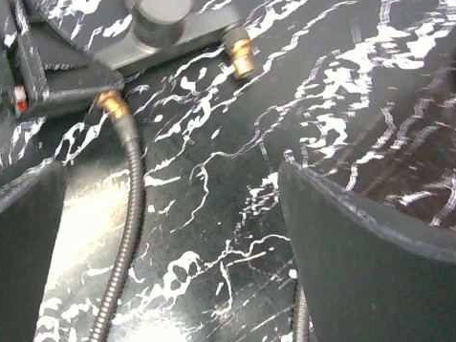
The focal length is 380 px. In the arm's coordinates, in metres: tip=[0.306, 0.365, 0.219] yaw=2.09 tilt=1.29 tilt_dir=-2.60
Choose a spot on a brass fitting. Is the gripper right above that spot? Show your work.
Brass fitting: pixel (241, 53)
Where the gripper would land: (190, 232)
Error right in the image ≈ 0.057 m
Error up in the image ≈ 0.169 m
Image right, in the arm's axes = (cos(yaw), sin(yaw)) = (cos(2.09), sin(2.09)) = (-0.496, 0.868)
Image up, in the arm's axes = (-sin(yaw), cos(yaw)) = (-0.868, -0.496)
Move = error right * image right + error up * image up = 0.057 * (-0.496, 0.868) + 0.169 * (-0.868, -0.496) = (-0.175, -0.034) m
Goal = tip + move = (0.306, 0.365) + (-0.175, -0.034) = (0.131, 0.331) m
Distance to move = sqrt((-0.175)^2 + (-0.034)^2) = 0.178 m
Lined up (within 0.02 m)? 0.178 >= 0.02, so no
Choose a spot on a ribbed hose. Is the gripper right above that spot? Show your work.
Ribbed hose: pixel (126, 128)
Where the gripper would land: (190, 232)
Error right in the image ≈ -0.058 m
Error up in the image ≈ 0.096 m
Image right, in the arm's axes = (cos(yaw), sin(yaw)) = (cos(2.09), sin(2.09)) = (-0.496, 0.868)
Image up, in the arm's axes = (-sin(yaw), cos(yaw)) = (-0.868, -0.496)
Move = error right * image right + error up * image up = -0.058 * (-0.496, 0.868) + 0.096 * (-0.868, -0.496) = (-0.055, -0.098) m
Goal = tip + move = (0.306, 0.365) + (-0.055, -0.098) = (0.251, 0.267) m
Distance to move = sqrt((-0.055)^2 + (-0.098)^2) = 0.112 m
Lined up (within 0.02 m)? 0.112 >= 0.02, so no
